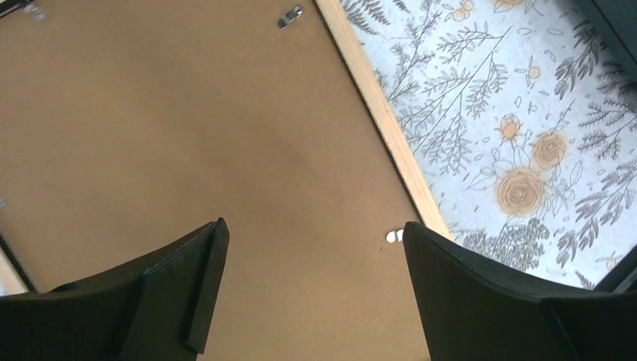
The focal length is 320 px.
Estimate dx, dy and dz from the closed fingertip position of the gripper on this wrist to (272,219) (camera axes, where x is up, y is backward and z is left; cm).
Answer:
(-0.9, -11.0, 3.6)

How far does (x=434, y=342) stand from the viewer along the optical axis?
0.110m

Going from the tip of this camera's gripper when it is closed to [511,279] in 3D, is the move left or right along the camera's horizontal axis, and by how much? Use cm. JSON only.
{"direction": "right", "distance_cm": 4.8}

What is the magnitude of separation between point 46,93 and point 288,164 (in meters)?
0.204

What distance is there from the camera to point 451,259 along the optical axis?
0.312 feet

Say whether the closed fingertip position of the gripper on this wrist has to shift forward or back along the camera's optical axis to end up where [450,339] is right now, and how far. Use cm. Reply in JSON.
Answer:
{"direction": "back", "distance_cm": 5.3}

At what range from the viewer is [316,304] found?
26.7 centimetres

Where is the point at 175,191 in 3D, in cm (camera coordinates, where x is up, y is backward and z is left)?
(-0.6, -25.8, 11.6)

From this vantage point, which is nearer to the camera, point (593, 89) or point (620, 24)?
point (620, 24)

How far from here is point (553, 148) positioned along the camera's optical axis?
0.265 m

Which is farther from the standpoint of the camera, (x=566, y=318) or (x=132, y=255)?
(x=132, y=255)

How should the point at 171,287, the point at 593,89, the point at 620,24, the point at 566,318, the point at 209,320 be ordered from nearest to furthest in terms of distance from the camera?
the point at 566,318
the point at 171,287
the point at 209,320
the point at 620,24
the point at 593,89

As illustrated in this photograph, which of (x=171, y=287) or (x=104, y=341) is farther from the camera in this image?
(x=171, y=287)

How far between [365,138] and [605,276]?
0.243m

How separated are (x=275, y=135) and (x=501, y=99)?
0.185m

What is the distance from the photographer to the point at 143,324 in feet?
0.256

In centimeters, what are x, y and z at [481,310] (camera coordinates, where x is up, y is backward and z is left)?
(-3.1, -7.8, -3.9)

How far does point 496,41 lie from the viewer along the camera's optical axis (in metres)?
0.256

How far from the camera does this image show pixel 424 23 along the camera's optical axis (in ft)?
0.834

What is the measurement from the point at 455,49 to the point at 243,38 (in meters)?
0.168

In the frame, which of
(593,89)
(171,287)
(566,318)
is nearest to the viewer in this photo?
(566,318)

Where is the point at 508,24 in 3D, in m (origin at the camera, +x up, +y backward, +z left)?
(0.127, -0.254, -0.150)

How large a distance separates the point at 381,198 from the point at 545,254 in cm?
15.4

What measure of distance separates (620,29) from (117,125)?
1.280 feet

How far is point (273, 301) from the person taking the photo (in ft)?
0.875

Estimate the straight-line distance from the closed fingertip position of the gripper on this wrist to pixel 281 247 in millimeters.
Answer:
120

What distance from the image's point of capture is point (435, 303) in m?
0.108
